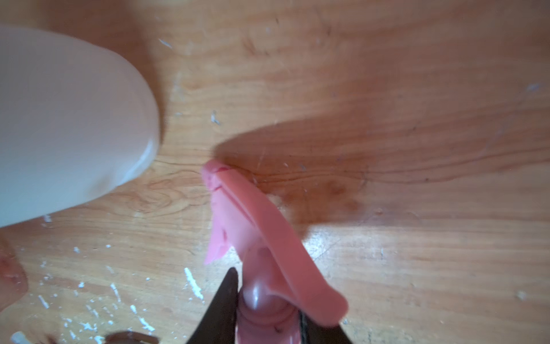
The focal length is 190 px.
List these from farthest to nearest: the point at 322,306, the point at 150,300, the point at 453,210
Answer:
the point at 150,300, the point at 453,210, the point at 322,306

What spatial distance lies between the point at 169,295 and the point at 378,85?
213 mm

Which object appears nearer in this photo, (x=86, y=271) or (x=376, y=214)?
(x=376, y=214)

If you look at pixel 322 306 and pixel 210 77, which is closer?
pixel 322 306

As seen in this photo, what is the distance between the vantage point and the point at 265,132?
4.31 inches

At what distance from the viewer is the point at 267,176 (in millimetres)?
116

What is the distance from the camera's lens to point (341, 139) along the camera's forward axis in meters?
0.099

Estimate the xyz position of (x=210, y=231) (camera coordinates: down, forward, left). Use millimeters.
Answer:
(42, 138, 42)

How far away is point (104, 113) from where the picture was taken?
96 millimetres

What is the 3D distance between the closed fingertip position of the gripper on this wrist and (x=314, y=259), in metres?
0.038

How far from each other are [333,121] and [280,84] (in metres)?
0.033

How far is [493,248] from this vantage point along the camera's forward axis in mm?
92

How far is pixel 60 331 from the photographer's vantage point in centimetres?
25.2

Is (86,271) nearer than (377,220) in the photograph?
No

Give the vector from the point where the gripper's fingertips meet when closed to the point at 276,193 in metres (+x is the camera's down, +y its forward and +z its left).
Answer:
(-0.036, 0.021, -0.004)

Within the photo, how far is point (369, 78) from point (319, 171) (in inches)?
1.89

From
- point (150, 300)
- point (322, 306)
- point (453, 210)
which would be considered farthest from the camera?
point (150, 300)

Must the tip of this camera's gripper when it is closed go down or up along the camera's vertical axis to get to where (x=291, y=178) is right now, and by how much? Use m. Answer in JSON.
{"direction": "up", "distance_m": 0.045}

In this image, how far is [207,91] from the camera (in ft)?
0.372

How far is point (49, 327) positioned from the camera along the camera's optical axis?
0.259 m

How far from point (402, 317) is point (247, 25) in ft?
0.577

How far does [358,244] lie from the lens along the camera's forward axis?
0.361ft

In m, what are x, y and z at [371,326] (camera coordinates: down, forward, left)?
(0.093, 0.121, -0.065)

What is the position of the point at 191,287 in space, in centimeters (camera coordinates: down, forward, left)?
(9.2, 15.9, 6.4)

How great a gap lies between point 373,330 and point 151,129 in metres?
0.181

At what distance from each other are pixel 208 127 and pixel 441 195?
0.128 meters

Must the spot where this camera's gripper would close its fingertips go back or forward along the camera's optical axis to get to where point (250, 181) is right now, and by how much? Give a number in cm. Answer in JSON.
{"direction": "forward", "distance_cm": 2.4}
